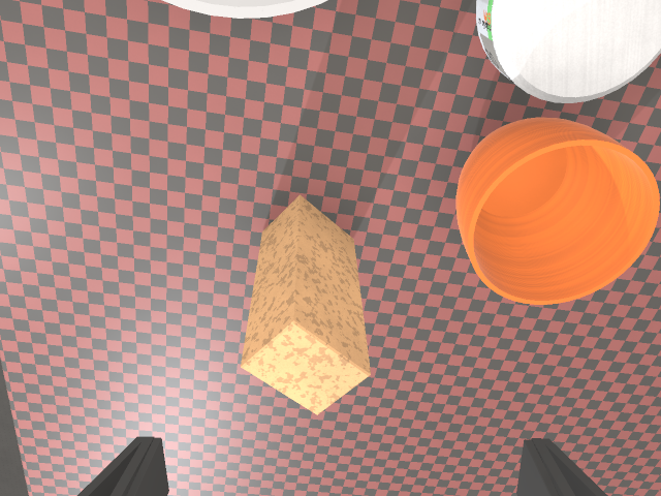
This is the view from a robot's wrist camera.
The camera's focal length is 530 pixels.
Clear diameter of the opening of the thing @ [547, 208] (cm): 8.2
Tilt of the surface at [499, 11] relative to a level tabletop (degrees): 44
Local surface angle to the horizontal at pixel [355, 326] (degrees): 90
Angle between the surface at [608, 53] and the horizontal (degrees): 0
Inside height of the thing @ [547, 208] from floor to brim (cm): 6.4
